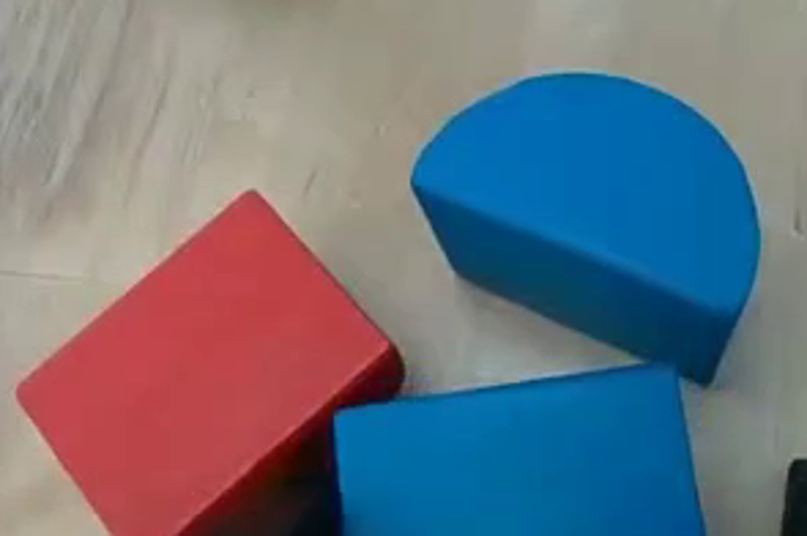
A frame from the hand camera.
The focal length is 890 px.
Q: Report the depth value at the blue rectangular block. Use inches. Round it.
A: 4 inches
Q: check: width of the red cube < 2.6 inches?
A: yes
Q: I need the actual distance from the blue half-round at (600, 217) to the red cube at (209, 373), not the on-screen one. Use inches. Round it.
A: 2 inches
